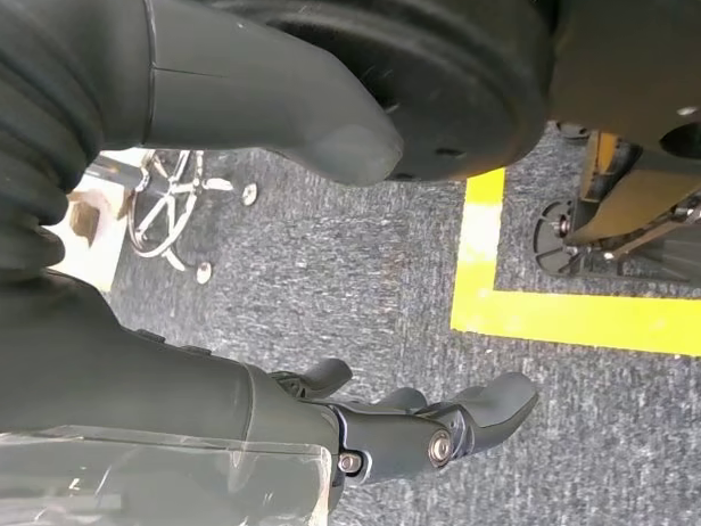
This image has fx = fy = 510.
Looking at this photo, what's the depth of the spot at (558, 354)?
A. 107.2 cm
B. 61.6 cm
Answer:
B
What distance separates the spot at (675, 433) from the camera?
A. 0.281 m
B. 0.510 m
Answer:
B
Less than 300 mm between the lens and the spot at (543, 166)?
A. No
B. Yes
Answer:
A
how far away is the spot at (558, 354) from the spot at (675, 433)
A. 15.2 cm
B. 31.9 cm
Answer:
A
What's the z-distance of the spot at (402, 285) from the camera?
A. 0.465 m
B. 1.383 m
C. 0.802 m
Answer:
C
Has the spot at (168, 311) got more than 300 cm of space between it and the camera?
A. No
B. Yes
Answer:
A
